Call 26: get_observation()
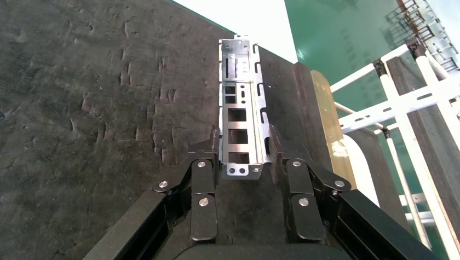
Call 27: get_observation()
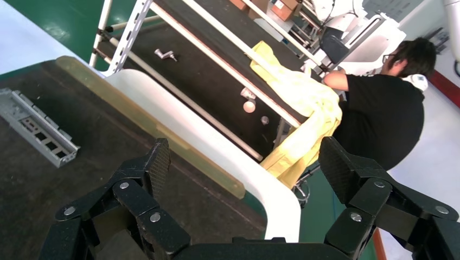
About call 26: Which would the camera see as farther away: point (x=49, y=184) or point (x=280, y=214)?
Between point (x=49, y=184) and point (x=280, y=214), the greater distance from the camera belongs to point (x=280, y=214).
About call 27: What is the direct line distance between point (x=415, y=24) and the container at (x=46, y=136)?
The segment joining point (x=415, y=24) and the container at (x=46, y=136) has a length of 404.9 cm.
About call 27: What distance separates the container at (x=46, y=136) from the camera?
The picture puts the container at (x=46, y=136) at a depth of 33.0 cm.
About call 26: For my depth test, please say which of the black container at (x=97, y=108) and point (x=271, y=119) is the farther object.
Between the black container at (x=97, y=108) and point (x=271, y=119), the object deeper in the scene is point (x=271, y=119).
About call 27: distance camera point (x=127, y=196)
The depth of point (x=127, y=196) is 9.7 cm.
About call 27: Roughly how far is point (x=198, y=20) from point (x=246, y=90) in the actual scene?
From point (x=198, y=20) to point (x=246, y=90) it is 66.1 cm.
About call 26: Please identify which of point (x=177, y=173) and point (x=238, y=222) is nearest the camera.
Between point (x=177, y=173) and point (x=238, y=222), the one more in the foreground is point (x=177, y=173).
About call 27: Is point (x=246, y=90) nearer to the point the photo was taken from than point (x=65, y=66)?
no
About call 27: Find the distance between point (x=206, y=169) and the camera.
The camera sees point (x=206, y=169) at a depth of 47.3 cm.
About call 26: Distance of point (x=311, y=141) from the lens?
The scene depth at point (x=311, y=141) is 25.7 cm.
